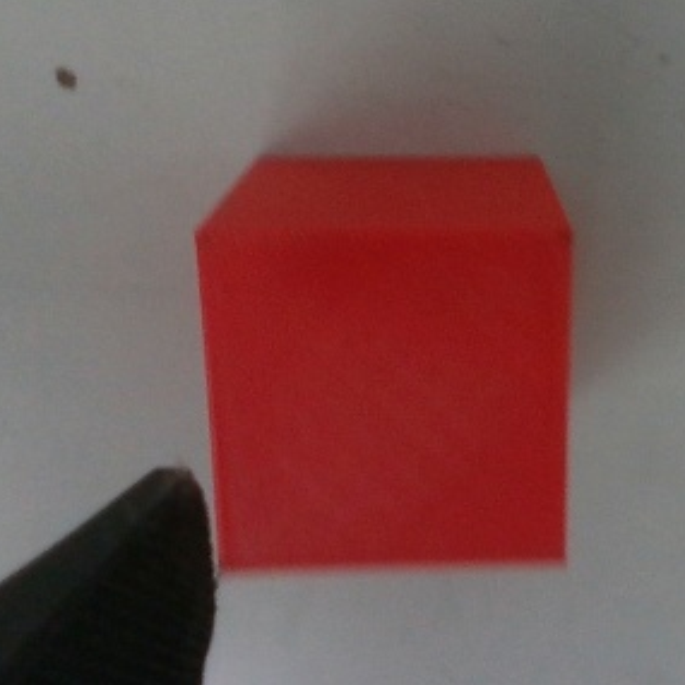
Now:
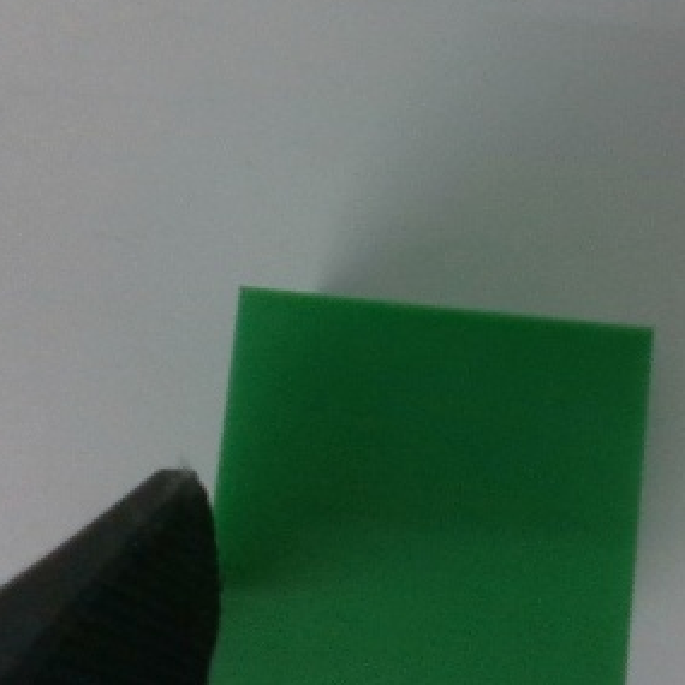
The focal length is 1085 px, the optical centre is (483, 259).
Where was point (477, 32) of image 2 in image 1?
out of view
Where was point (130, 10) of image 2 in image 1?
out of view
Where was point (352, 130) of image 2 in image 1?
out of view
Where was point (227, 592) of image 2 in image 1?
moved
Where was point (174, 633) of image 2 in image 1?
on the gripper
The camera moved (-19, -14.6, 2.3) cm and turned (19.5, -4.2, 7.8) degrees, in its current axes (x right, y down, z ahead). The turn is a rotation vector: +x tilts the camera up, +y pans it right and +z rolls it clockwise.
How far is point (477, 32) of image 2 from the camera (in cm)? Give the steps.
Same point in image 1: out of view, so can't triangulate
Depth ~ 17.6 cm
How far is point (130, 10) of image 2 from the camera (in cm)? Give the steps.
Same point in image 1: out of view, so can't triangulate
Depth ~ 17.5 cm
